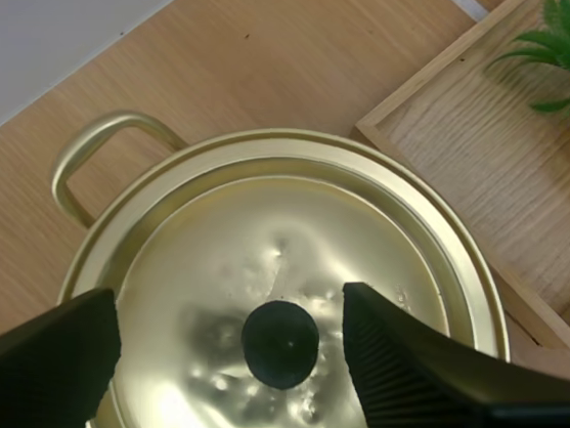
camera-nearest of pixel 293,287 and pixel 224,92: pixel 293,287
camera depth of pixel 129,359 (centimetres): 14.3
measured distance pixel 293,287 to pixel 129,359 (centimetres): 6.5
